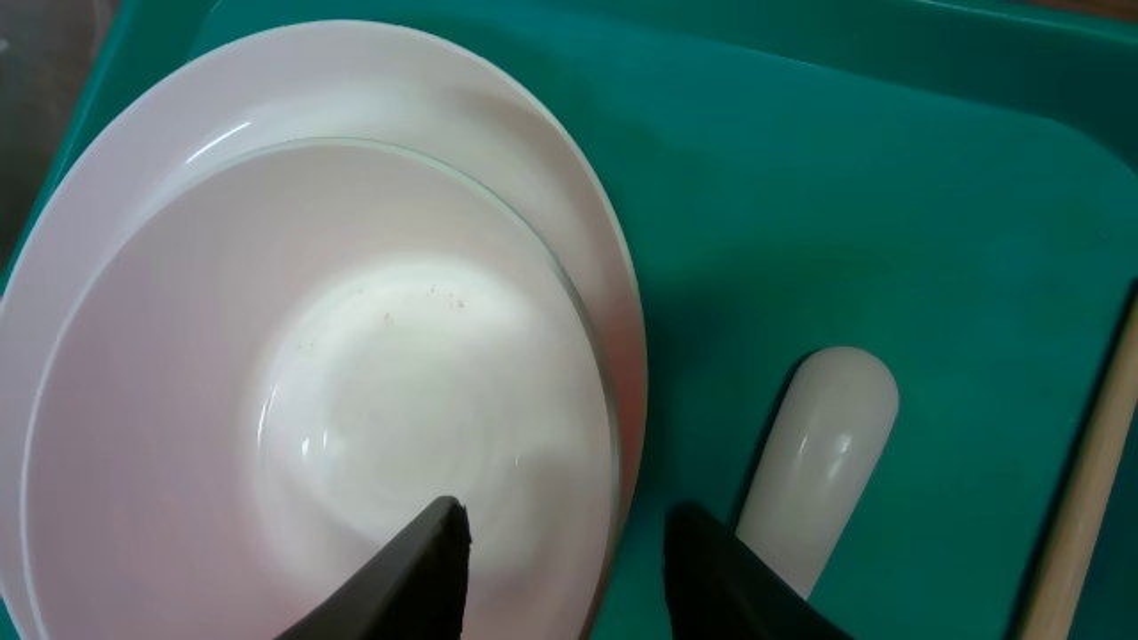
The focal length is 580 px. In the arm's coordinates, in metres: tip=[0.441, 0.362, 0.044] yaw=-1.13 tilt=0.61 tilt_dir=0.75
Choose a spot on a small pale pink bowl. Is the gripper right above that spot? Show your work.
Small pale pink bowl: at (356, 392)
Going straight down, the gripper lands at: (593, 499)
Gap right in the picture ~ -0.064 m
Gap up in the picture ~ 0.022 m
Picture right, in the arm's axes = (cos(yaw), sin(yaw)) = (cos(-1.13), sin(-1.13)) = (0.427, -0.904)
Picture up, in the arm's axes = (-sin(yaw), cos(yaw)) = (0.904, 0.427)
Move = gap right * picture right + gap up * picture up = -0.064 * (0.427, -0.904) + 0.022 * (0.904, 0.427) = (-0.007, 0.067) m
Goal = tip + move = (0.441, 0.362) + (-0.007, 0.067) = (0.434, 0.429) m
Length of the move = sqrt((-0.007)**2 + 0.067**2) = 0.067 m
Lined up (within 0.02 m)? 0.067 >= 0.02, so no
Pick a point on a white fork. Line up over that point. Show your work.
White fork: at (817, 452)
Going straight down, the gripper lands at: (593, 499)
Gap right in the picture ~ 0.047 m
Gap up in the picture ~ 0.010 m
Picture right, in the arm's axes = (cos(yaw), sin(yaw)) = (cos(-1.13), sin(-1.13)) = (0.427, -0.904)
Picture up, in the arm's axes = (-sin(yaw), cos(yaw)) = (0.904, 0.427)
Move = gap right * picture right + gap up * picture up = 0.047 * (0.427, -0.904) + 0.010 * (0.904, 0.427) = (0.029, -0.038) m
Goal = tip + move = (0.441, 0.362) + (0.029, -0.038) = (0.470, 0.324) m
Length of the move = sqrt(0.029**2 + (-0.038)**2) = 0.048 m
Lined up already (within 0.02 m)? 0.048 >= 0.02, so no
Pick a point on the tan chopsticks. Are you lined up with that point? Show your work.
Tan chopsticks: at (1094, 464)
Going straight down, the gripper lands at: (593, 499)
Gap right in the picture ~ 0.099 m
Gap up in the picture ~ 0.009 m
Picture right, in the arm's axes = (cos(yaw), sin(yaw)) = (cos(-1.13), sin(-1.13)) = (0.427, -0.904)
Picture up, in the arm's axes = (-sin(yaw), cos(yaw)) = (0.904, 0.427)
Move = gap right * picture right + gap up * picture up = 0.099 * (0.427, -0.904) + 0.009 * (0.904, 0.427) = (0.050, -0.086) m
Goal = tip + move = (0.441, 0.362) + (0.050, -0.086) = (0.491, 0.276) m
Length of the move = sqrt(0.050**2 + (-0.086)**2) = 0.099 m
Lined up (within 0.02 m)? 0.099 >= 0.02, so no
